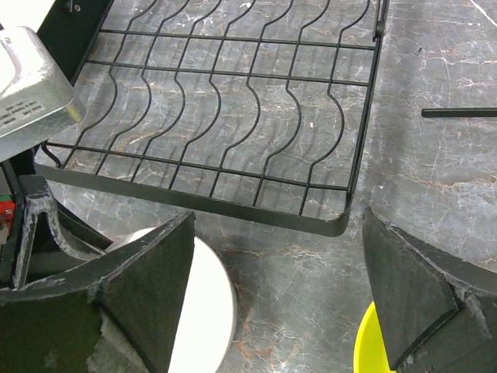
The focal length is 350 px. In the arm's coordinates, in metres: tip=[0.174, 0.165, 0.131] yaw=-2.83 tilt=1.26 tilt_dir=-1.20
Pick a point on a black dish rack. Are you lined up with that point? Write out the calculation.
Black dish rack: at (224, 84)
Spot straight below the gripper: (308, 260)
Error right in the picture ≈ -0.075 m
Error up in the picture ≈ 0.166 m
Picture right, in the arm's axes = (cos(yaw), sin(yaw)) = (cos(-2.83), sin(-2.83)) = (-0.952, -0.307)
Picture up, in the arm's axes = (-sin(yaw), cos(yaw)) = (0.307, -0.952)
Move = error right × picture right + error up × picture up = -0.075 × (-0.952, -0.307) + 0.166 × (0.307, -0.952) = (0.122, -0.135) m
New position = tip + move = (0.174, 0.165) + (0.122, -0.135) = (0.296, 0.030) m
Distance to move = √(0.122² + (-0.135)²) = 0.182 m
Lined up (within 0.02 m)? 0.182 ≥ 0.02, so no
